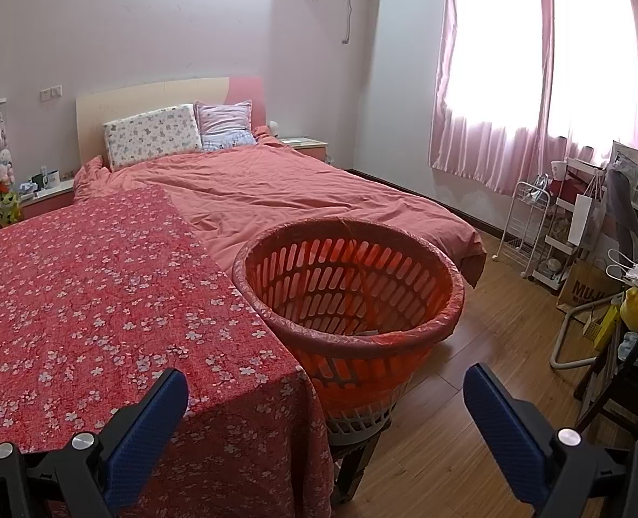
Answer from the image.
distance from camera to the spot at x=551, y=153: 67 in
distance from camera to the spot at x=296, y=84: 102 in
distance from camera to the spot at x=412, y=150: 107 in
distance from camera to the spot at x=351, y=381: 11 in
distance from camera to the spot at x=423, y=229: 43 in
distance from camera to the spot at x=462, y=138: 88 in
